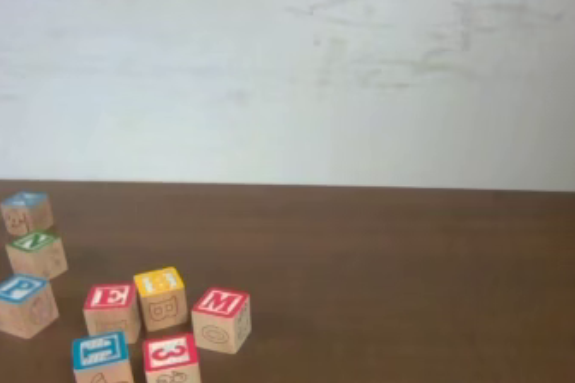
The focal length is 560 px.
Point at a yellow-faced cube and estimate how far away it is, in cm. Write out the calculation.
Pixel: (161, 289)
Opposite edges: (141, 302), (183, 294)
Apparent span = sqrt((183 - 141)**2 + (302 - 294)**2) = 43 px
Real span ~ 2.9 cm
Distance = focal length * real span / apparent span = 560 * 2.9 / 43 = 37.8 cm
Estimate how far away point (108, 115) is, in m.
0.592
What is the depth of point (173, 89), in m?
0.578
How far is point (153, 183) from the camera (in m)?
0.628
